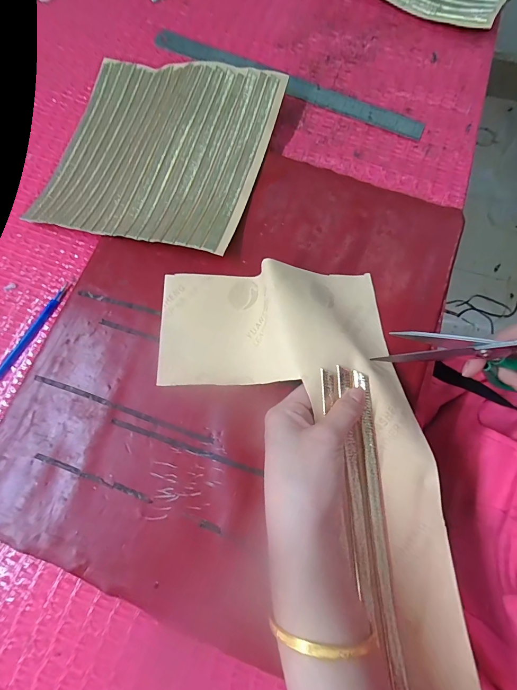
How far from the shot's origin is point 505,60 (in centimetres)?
119.6

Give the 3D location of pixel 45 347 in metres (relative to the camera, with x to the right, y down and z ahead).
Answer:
(-0.180, 0.002, 0.273)

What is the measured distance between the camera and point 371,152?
34.0cm

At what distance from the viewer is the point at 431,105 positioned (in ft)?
1.16

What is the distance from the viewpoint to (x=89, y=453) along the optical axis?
9.93 inches

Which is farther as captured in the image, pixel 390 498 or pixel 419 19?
pixel 419 19

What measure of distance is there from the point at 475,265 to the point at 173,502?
131.4 cm

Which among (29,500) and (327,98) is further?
(327,98)

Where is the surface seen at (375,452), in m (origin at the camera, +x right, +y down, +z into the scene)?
(0.081, 0.074, 0.222)

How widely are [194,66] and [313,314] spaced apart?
0.997 feet

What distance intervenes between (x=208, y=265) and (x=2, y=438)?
0.22 m

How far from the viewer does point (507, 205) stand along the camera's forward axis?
1.19 meters

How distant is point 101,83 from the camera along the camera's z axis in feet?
1.17

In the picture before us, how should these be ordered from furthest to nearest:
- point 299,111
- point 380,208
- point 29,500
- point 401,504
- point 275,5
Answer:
1. point 275,5
2. point 299,111
3. point 380,208
4. point 29,500
5. point 401,504

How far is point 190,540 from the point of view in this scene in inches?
9.38

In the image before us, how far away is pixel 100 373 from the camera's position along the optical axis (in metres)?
0.27

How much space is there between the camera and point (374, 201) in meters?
0.31

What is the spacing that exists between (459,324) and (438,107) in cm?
91.0

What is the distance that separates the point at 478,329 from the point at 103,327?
1.20 meters

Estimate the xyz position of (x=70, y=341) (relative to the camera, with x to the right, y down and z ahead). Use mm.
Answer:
(-159, -3, 273)

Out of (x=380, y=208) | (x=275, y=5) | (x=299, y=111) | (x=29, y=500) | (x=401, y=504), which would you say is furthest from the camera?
(x=275, y=5)

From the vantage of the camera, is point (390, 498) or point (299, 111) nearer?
point (390, 498)

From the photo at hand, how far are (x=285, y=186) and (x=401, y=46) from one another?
0.24 m
